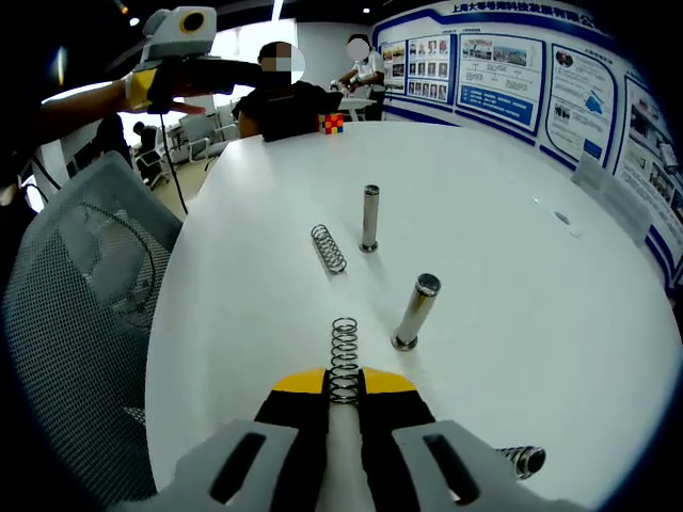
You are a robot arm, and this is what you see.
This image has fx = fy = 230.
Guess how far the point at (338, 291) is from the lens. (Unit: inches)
~7 inches.
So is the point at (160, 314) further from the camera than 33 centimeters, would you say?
No.
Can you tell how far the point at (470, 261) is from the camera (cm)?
~19 centimeters.
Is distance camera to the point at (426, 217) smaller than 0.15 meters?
No.
